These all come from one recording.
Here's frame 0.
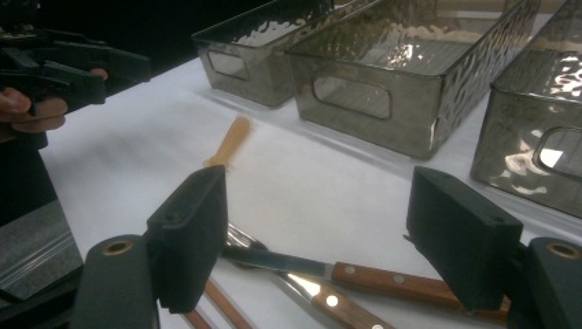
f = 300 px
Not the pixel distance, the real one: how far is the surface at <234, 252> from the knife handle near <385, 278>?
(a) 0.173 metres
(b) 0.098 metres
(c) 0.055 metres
(b)
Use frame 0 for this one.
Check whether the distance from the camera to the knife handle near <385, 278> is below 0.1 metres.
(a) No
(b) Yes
(a)
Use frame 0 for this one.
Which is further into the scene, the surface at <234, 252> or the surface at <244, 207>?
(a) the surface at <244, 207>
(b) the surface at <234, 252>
(a)
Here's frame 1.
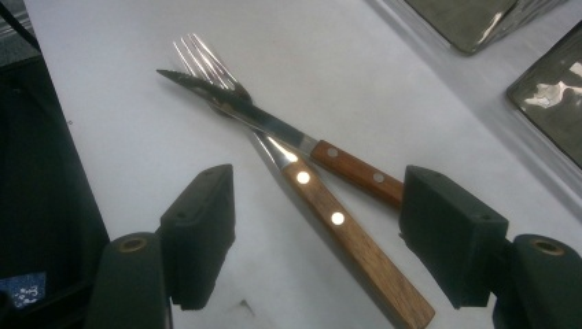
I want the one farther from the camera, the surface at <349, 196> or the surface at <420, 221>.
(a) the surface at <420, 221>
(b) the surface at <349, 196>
(b)
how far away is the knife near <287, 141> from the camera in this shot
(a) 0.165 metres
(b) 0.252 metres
(a)
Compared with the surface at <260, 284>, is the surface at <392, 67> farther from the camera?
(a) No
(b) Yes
(b)
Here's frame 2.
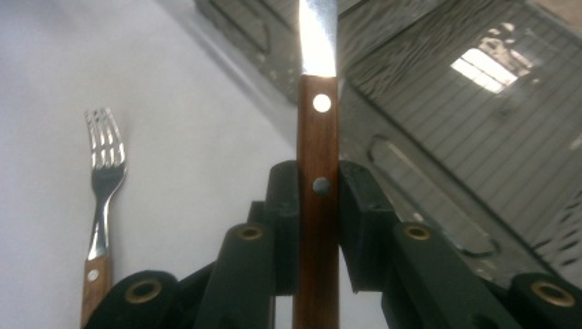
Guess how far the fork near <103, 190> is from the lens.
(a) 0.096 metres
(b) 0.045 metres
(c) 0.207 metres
(c)
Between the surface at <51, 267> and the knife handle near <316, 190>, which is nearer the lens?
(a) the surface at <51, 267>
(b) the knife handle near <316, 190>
(b)
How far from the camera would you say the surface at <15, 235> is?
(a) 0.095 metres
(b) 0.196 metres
(b)
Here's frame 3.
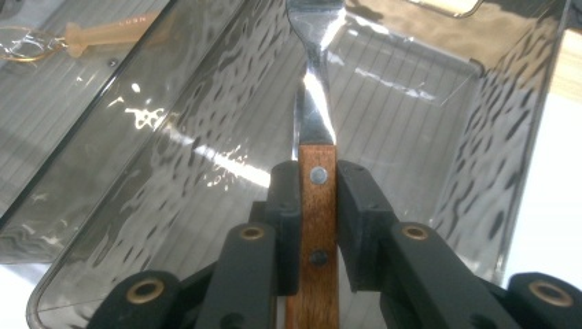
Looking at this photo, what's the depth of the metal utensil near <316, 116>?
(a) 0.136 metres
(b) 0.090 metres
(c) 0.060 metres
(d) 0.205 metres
(b)
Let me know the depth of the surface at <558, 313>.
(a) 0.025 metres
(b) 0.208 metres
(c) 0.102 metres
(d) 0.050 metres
(d)
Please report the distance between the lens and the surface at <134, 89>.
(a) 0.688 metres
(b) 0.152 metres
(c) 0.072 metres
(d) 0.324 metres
(b)
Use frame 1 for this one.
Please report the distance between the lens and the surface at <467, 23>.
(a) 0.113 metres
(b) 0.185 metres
(b)
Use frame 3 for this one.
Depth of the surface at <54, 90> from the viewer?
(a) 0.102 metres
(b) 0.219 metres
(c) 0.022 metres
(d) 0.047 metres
(b)
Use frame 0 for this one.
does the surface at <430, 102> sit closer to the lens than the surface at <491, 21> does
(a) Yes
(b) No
(a)
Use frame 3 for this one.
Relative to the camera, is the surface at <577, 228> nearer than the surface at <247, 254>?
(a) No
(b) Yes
(a)
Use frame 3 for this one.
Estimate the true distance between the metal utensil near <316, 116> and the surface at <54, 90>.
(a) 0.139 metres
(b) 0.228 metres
(b)
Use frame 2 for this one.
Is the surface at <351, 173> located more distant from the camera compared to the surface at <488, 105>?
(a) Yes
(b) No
(b)
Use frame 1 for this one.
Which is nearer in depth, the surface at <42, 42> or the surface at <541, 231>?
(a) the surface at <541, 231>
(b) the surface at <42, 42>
(a)
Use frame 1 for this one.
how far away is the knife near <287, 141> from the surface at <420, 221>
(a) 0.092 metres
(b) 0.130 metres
(a)
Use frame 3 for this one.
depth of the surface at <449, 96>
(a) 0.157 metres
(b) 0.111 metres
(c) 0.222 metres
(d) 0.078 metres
(c)
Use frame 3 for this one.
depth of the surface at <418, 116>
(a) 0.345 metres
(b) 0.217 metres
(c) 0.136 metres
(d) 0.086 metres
(b)
